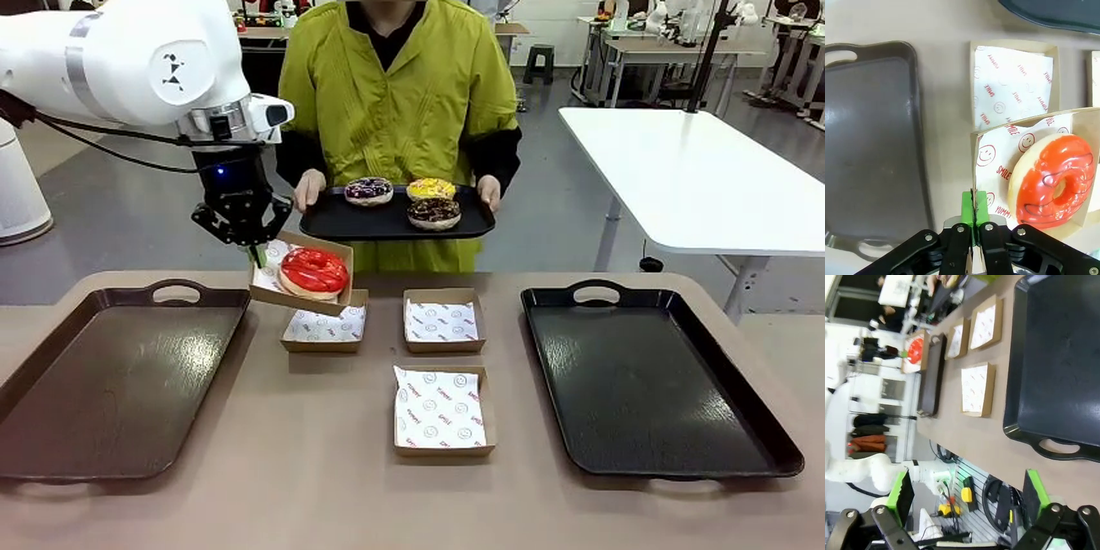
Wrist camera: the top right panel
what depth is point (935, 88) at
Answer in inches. From the lens, point (935, 88) is about 12.0 inches away.
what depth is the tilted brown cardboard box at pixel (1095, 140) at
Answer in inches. From the lens, the tilted brown cardboard box at pixel (1095, 140) is about 6.4 inches away.
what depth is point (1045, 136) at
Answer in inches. From the lens, point (1045, 136) is about 6.3 inches away.
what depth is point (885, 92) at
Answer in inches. From the lens, point (885, 92) is about 11.9 inches away.
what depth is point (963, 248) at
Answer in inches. From the lens, point (963, 248) is about 3.2 inches away.
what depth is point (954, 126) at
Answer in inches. From the lens, point (954, 126) is about 12.7 inches away.
